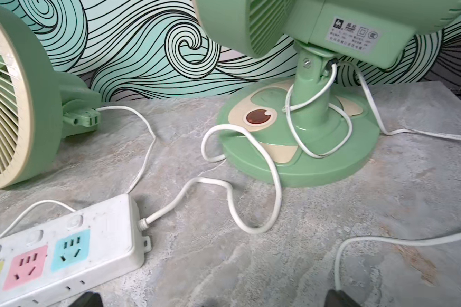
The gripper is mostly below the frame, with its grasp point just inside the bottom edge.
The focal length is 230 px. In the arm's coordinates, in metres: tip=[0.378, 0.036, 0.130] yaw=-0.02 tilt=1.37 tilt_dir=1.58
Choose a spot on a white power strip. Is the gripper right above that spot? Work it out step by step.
White power strip: at (15, 263)
Going straight down, the gripper lands: below the image
Gap right in the image ≈ -0.213 m
Gap up in the image ≈ 0.085 m
Image right, in the arm's axes = (cos(yaw), sin(yaw)) = (cos(-0.02), sin(-0.02)) = (1.000, -0.020)
Image up, in the arm's axes = (-sin(yaw), cos(yaw)) = (0.020, 1.000)
Move = gap right · image right + gap up · image up = -0.213 · (1.000, -0.020) + 0.085 · (0.020, 1.000) = (-0.211, 0.089) m
Goal = tip + move = (0.378, 0.036) + (-0.211, 0.089) = (0.167, 0.125) m
Length of the move = √((-0.211)² + 0.089²) = 0.229 m
Lined up (within 0.02 m)? 0.229 ≥ 0.02, so no
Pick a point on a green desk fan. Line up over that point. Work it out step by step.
Green desk fan: at (319, 9)
Going straight down, the gripper lands: below the image
Gap right in the image ≈ 0.105 m
Gap up in the image ≈ 0.200 m
Image right, in the arm's axes = (cos(yaw), sin(yaw)) = (cos(-0.02), sin(-0.02)) = (1.000, -0.020)
Image up, in the arm's axes = (-sin(yaw), cos(yaw)) = (0.020, 1.000)
Move = gap right · image right + gap up · image up = 0.105 · (1.000, -0.020) + 0.200 · (0.020, 1.000) = (0.109, 0.198) m
Goal = tip + move = (0.378, 0.036) + (0.109, 0.198) = (0.487, 0.234) m
Length of the move = √(0.109² + 0.198²) = 0.226 m
Lined up before moving (within 0.02 m)? 0.226 ≥ 0.02, so no
